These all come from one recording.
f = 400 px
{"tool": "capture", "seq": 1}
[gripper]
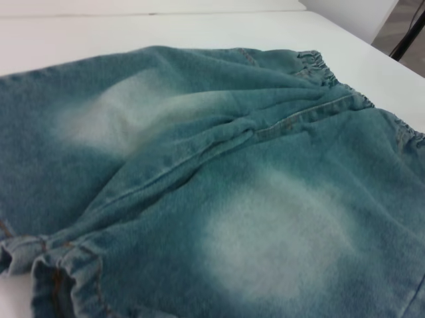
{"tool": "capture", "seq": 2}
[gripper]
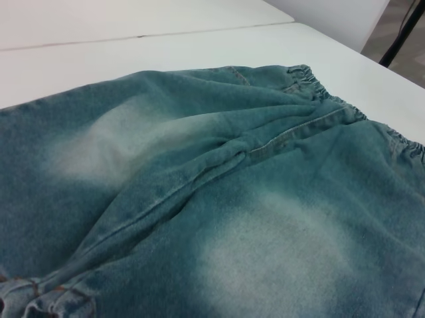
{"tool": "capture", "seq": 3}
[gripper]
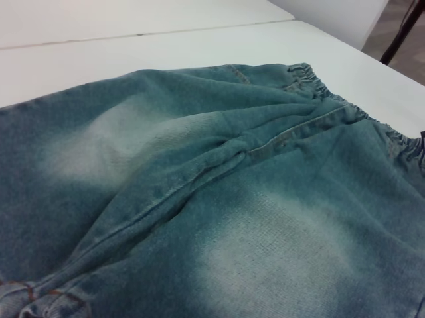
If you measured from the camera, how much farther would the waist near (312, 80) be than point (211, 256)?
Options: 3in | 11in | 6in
11in
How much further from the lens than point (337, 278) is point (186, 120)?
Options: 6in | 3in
3in
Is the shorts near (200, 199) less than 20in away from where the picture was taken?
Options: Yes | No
Yes
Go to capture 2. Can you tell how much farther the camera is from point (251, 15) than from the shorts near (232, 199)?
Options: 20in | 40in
20in
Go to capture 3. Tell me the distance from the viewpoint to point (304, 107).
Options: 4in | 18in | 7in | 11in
18in
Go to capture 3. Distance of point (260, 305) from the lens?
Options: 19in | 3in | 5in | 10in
10in
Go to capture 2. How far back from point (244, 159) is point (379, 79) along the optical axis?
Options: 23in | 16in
16in
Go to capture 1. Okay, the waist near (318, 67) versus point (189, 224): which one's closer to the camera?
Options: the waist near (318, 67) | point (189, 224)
point (189, 224)
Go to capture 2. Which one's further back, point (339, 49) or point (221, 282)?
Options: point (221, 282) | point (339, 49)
point (339, 49)
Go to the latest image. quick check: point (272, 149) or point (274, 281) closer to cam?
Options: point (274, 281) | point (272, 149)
point (274, 281)
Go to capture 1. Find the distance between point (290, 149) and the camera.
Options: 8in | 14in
14in
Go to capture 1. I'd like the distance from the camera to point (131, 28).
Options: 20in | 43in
20in
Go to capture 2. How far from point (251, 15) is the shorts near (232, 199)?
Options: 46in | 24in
24in
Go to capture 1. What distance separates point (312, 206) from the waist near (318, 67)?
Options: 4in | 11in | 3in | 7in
11in
